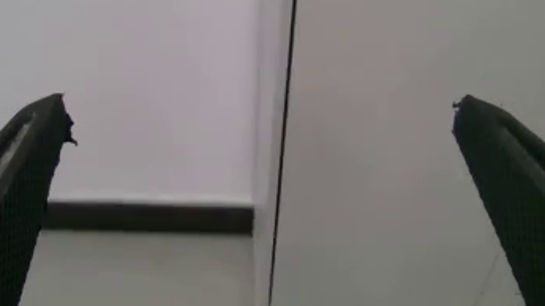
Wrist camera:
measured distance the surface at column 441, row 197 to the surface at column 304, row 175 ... 12.6 centimetres.
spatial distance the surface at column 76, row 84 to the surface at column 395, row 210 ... 40.5 centimetres.
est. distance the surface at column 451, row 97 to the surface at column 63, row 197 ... 54.2 centimetres.
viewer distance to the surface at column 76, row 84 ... 61.9 centimetres.
